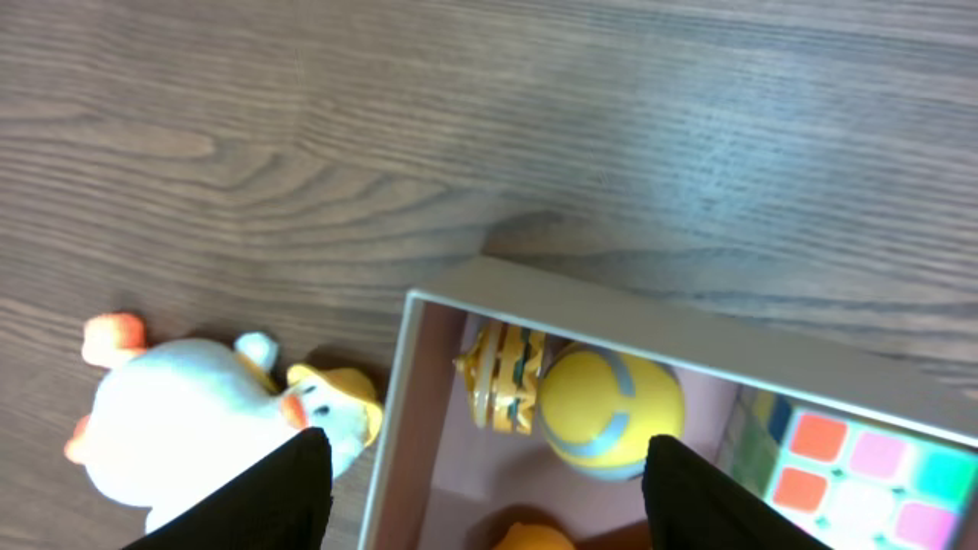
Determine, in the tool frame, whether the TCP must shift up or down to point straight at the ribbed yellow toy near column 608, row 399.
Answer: Down.
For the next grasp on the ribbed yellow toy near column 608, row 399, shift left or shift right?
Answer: Right.
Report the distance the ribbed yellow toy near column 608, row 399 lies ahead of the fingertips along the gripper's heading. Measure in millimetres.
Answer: 73 millimetres.
